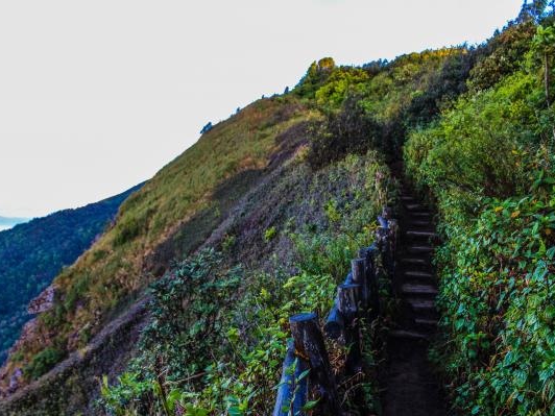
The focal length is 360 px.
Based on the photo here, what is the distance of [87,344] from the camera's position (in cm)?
1715

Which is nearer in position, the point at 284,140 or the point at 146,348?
the point at 146,348

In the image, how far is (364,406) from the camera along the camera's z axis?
383 centimetres

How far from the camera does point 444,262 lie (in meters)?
6.96

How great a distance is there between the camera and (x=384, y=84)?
3066 centimetres

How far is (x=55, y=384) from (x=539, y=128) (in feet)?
54.5

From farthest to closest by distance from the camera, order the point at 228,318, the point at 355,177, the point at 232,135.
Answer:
the point at 232,135, the point at 355,177, the point at 228,318

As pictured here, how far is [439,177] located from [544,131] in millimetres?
2081

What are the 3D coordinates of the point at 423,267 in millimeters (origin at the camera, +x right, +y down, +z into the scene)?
(3264, 1334, 8077)

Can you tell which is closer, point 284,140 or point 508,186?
point 508,186

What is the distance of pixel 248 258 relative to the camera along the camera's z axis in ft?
41.5

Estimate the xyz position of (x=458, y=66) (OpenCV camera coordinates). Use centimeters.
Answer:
(937, -735, 1866)

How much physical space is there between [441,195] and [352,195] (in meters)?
3.01

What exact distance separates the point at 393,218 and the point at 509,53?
9.76 m

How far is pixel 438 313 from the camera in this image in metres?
6.42

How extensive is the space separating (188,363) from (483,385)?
3.98 metres

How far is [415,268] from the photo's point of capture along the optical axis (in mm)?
8099

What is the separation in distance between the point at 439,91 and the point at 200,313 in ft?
54.9

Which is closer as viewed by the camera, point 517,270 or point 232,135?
point 517,270

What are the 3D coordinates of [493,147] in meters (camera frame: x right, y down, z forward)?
(3.46, -0.97, 5.76)

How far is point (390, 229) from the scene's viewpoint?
7224 millimetres

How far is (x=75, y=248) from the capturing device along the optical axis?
188ft

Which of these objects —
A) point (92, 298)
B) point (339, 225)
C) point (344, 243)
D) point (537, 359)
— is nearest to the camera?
point (537, 359)
